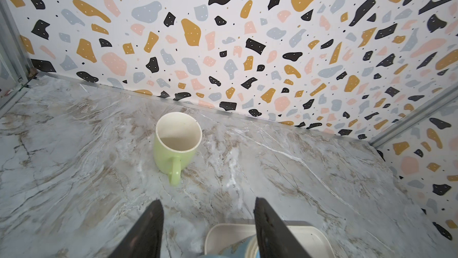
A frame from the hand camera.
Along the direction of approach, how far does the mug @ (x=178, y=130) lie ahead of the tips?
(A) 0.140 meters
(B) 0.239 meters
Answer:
B
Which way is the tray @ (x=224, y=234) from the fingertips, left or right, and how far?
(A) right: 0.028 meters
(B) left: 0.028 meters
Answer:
A
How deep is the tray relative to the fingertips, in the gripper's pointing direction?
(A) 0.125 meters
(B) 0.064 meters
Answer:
A
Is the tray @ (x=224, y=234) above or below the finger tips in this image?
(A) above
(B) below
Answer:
B
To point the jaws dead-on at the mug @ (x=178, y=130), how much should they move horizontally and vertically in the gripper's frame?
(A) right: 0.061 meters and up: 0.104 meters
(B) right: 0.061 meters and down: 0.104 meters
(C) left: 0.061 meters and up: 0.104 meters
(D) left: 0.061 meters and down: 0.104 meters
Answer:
D
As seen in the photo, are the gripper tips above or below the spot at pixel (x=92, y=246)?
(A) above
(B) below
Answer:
A
